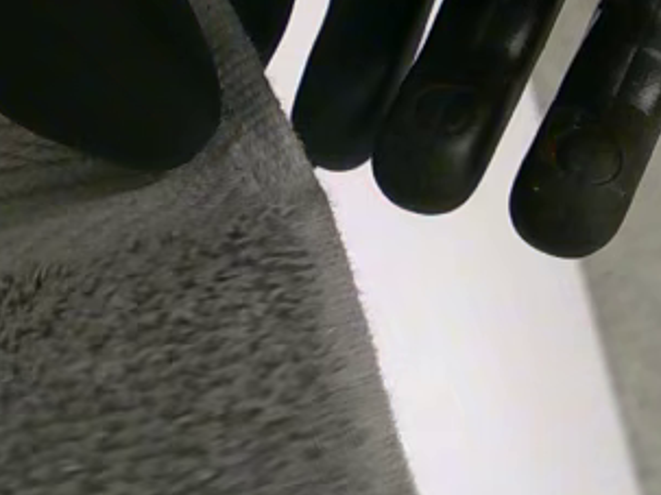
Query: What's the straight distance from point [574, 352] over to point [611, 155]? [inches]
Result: 19.1 in.
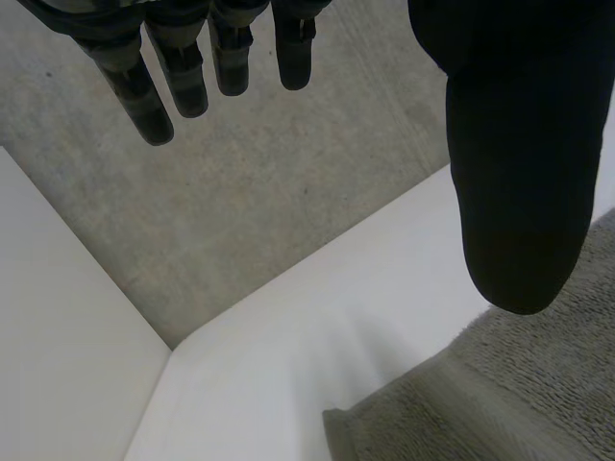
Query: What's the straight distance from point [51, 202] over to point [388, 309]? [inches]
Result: 22.0 in.
